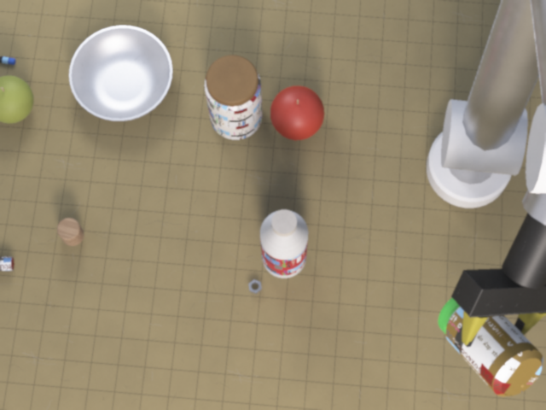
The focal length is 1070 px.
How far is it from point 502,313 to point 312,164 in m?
0.455

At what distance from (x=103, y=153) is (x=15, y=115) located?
0.127 m

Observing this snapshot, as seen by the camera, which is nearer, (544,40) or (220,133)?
(544,40)

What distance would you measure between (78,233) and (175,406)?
0.846ft

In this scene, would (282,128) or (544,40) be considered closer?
(544,40)

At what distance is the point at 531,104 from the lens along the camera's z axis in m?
1.489

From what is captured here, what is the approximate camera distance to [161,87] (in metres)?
1.486

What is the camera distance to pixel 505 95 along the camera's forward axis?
3.896 feet

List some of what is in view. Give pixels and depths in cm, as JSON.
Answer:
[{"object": "jar", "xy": [495, 351], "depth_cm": 108.5}]

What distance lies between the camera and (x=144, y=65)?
1508mm

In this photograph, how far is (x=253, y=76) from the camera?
53.69 inches

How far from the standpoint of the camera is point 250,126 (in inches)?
56.83

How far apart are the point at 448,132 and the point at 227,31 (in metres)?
0.381

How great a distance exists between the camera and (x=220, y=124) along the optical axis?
143.1 centimetres

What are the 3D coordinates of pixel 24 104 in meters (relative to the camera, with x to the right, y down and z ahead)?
(-0.336, -0.135, 1.448)

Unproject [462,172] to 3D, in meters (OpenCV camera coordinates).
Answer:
(0.246, -0.043, 1.388)

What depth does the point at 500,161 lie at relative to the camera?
1314 mm

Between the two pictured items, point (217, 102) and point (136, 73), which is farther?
point (136, 73)
